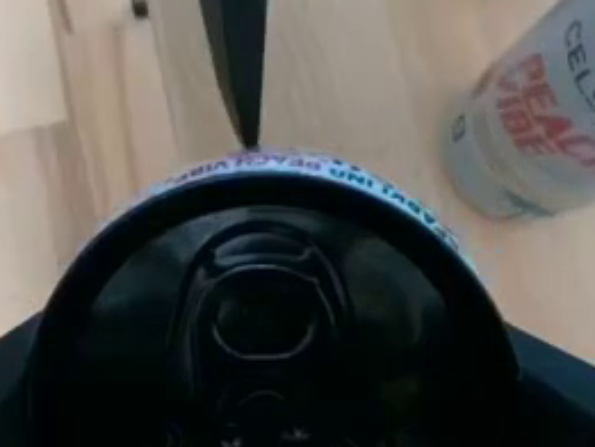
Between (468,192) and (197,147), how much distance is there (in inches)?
3.84

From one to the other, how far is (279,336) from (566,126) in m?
0.139

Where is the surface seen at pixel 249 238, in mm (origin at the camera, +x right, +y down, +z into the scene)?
(-6, 2, 85)

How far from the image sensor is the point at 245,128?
0.191m

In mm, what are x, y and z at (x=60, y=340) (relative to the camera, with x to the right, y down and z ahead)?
(-28, 14, 84)

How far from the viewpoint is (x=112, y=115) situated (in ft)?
1.362

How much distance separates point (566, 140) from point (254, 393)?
0.475 feet

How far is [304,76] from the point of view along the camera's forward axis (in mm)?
279

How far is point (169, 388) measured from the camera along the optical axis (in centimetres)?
8.5

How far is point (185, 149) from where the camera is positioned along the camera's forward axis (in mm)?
268

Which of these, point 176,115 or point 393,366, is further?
point 176,115

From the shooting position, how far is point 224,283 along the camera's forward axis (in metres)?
0.085

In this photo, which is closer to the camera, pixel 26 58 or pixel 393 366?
pixel 393 366

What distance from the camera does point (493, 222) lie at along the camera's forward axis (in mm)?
280

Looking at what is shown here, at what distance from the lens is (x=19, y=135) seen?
0.405 m

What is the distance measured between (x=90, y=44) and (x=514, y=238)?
267mm

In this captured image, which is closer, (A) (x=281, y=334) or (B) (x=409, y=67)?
(A) (x=281, y=334)

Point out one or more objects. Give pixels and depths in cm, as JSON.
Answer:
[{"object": "white canned beverage", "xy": [270, 413], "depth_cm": 8.6}]
